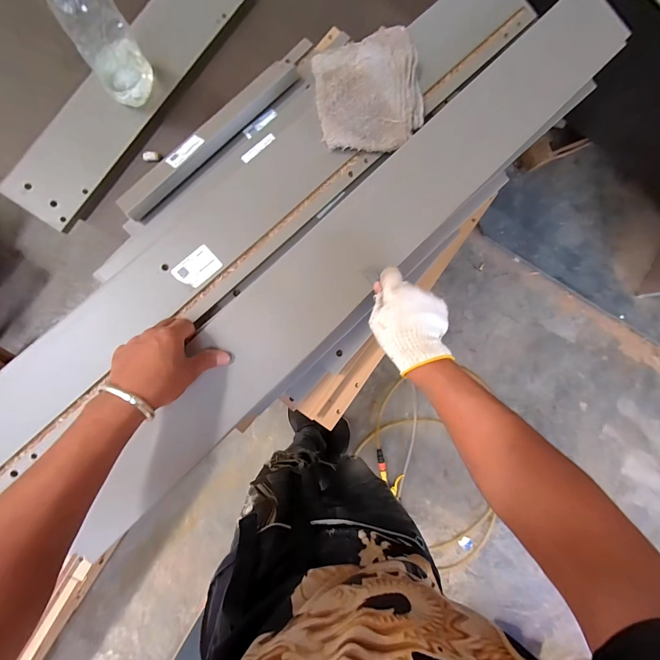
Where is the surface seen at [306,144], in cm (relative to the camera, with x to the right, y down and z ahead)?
(-3.5, -27.4, 49.0)

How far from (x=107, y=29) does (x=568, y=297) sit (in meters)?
1.562

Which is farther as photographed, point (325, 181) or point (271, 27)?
point (271, 27)

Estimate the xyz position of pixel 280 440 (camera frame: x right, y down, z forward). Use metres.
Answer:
(-0.180, 0.403, 1.214)

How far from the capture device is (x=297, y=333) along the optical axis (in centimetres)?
50.0

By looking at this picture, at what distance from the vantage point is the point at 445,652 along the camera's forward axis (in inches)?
10.21

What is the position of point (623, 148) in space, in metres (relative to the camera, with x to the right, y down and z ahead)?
(1.171, -0.724, 1.320)

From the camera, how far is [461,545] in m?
1.284

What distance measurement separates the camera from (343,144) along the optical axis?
482 millimetres

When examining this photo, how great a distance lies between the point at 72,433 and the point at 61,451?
1.6 cm

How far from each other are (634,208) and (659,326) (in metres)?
0.481

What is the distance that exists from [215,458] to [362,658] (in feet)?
3.385

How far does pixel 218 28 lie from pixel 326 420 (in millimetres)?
739

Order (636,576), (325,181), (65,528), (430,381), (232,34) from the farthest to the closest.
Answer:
(232,34), (325,181), (430,381), (65,528), (636,576)

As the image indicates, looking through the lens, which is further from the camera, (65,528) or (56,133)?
(56,133)

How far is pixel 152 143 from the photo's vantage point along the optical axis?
600 mm

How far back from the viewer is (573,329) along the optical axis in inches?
52.85

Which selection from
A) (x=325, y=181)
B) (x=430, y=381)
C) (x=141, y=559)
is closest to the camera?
(x=430, y=381)

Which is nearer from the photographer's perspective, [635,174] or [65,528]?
[65,528]

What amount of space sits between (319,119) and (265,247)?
200mm

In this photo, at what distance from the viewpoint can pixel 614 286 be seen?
1372mm

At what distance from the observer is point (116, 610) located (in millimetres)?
1115

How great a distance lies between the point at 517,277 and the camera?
1331 mm
